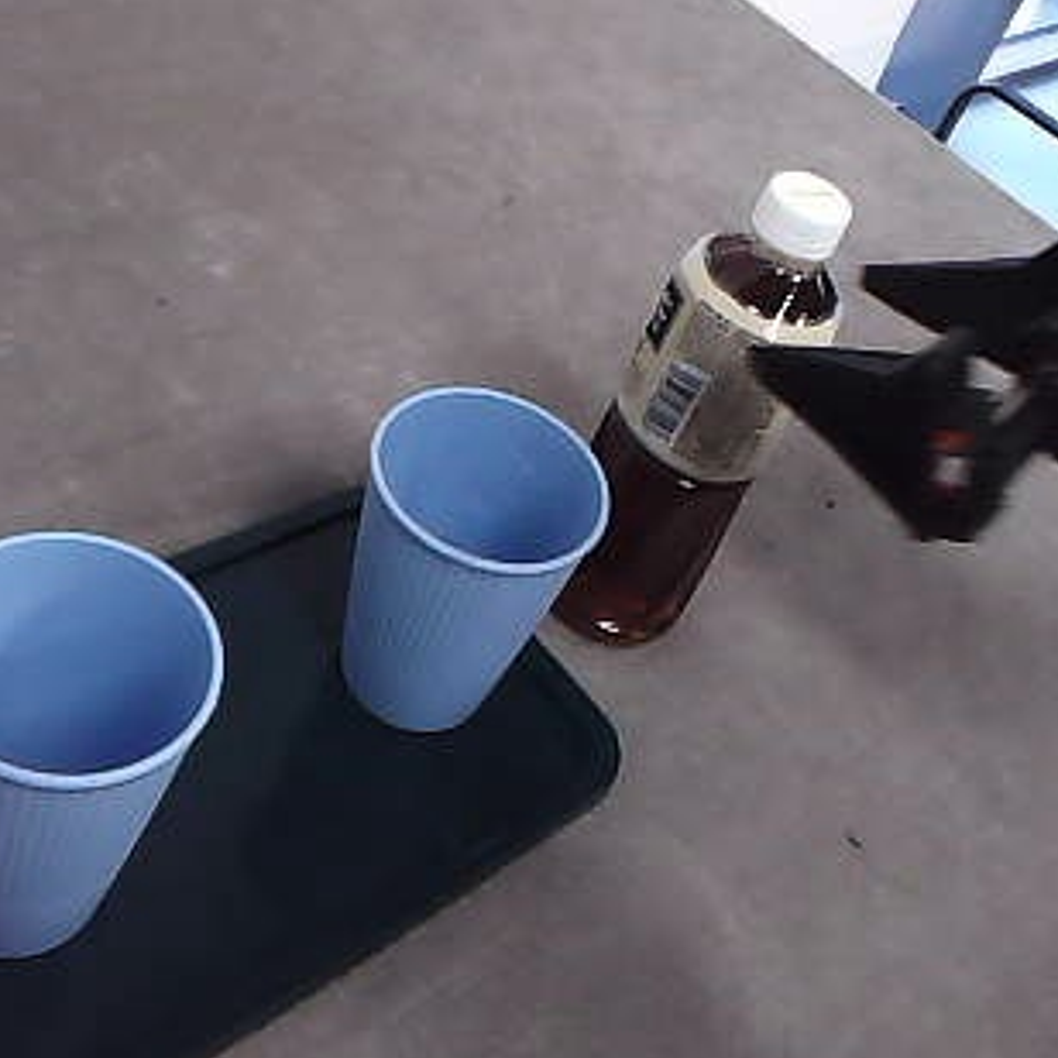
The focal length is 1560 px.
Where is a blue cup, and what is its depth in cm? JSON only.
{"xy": [63, 650], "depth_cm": 46.3}
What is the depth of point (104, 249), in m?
0.73
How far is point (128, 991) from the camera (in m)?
0.47
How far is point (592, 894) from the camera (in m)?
0.55
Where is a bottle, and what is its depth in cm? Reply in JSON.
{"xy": [681, 437], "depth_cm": 57.5}
